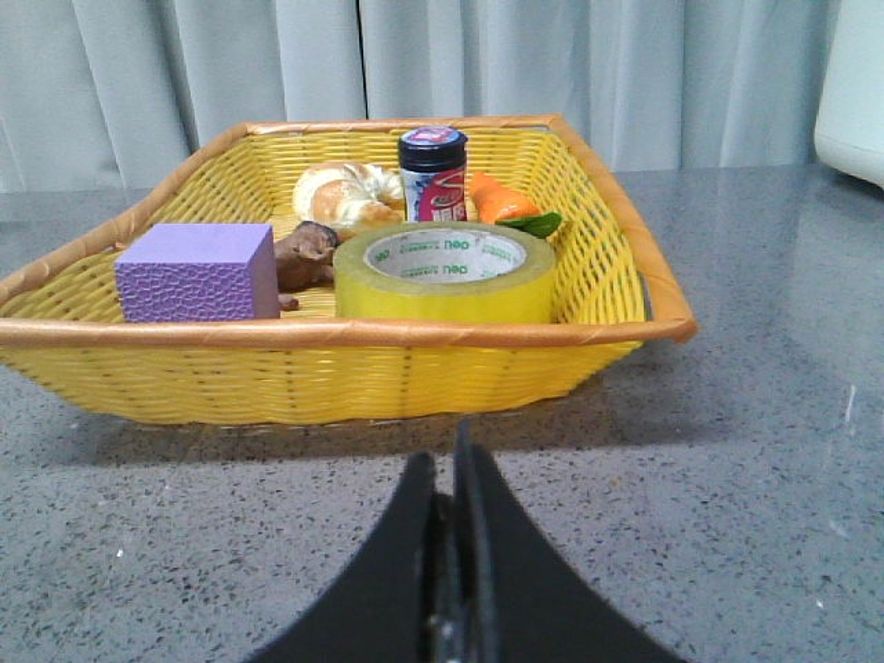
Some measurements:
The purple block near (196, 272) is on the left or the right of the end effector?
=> My answer: left.
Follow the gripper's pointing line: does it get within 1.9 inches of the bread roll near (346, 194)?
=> nope
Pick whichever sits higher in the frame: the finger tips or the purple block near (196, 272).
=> The purple block near (196, 272) is higher in the frame.
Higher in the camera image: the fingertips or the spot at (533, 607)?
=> In the camera image, the fingertips appear higher than the spot at (533, 607).
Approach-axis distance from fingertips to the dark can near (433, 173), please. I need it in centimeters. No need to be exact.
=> Roughly 37 centimeters.
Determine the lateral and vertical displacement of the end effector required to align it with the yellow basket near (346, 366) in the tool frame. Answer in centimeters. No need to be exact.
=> Move 4 centimeters left and 4 centimeters down.
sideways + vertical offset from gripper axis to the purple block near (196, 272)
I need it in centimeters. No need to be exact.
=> You'd move 11 centimeters left and 2 centimeters down.
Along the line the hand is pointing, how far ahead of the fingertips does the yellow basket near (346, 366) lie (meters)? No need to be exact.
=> It's 0.15 meters.
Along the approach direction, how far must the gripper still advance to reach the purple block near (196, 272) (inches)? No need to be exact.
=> That'd be 8 inches.
